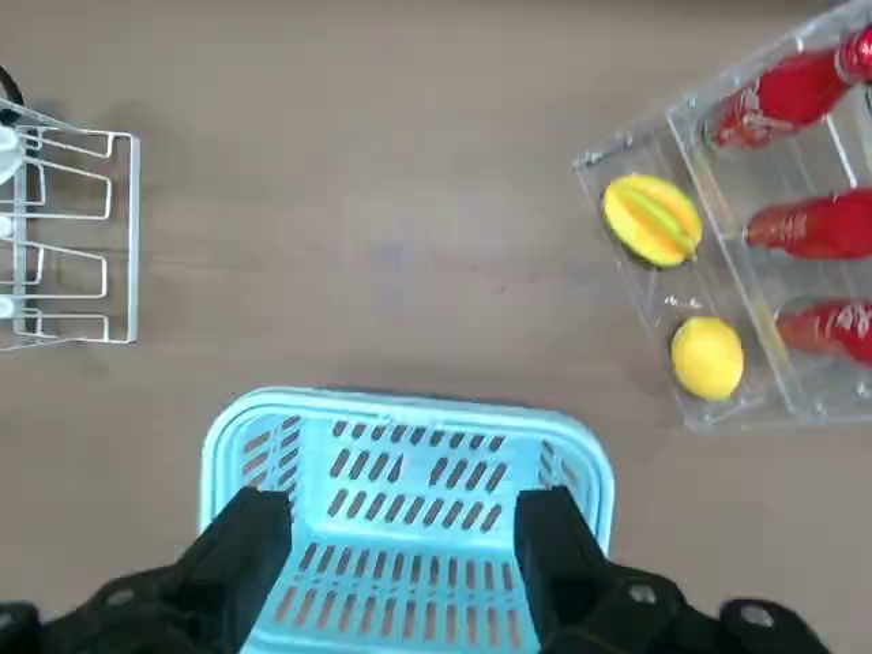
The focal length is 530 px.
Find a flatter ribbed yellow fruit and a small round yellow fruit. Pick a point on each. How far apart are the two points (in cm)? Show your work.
Flatter ribbed yellow fruit: pixel (651, 217), depth ≈ 49.8 cm
Small round yellow fruit: pixel (706, 346), depth ≈ 51.4 cm
Gap in the image plane ≈ 13.7 cm
Depth gap = 51.4 − 49.8 = 1.6 cm
Straight-line distance = √(gap in the image plane² + depth gap²) = √(13.7² + 1.6²) = 13.8 cm
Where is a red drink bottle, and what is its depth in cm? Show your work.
Pixel: (795, 94)
Opposite edges: (777, 65), (814, 122)
Apparent span = √((814 − 777)² + (122 − 65)²) = 68 px
Physical span ≈ 4.6 cm
Distance = focal length × physical span / apparent span = 530 × 4.6 / 68 = 35.9 cm
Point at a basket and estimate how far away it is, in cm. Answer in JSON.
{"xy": [403, 487], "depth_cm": 59.3}
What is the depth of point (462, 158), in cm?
55.8
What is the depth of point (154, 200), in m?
0.577
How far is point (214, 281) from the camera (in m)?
0.582
